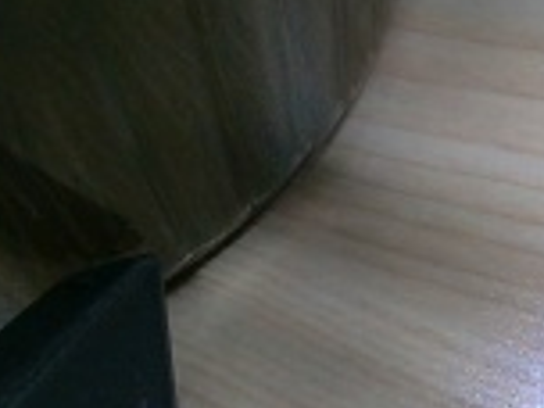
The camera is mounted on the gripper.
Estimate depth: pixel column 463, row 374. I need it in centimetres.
roughly 10.0 cm
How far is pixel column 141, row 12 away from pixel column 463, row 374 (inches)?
roughly 2.3 in
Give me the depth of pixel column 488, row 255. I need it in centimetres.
roughly 10.9 cm
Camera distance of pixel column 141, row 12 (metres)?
roughly 0.081 m
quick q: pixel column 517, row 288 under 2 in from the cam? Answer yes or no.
no
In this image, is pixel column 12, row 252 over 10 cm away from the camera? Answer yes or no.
no
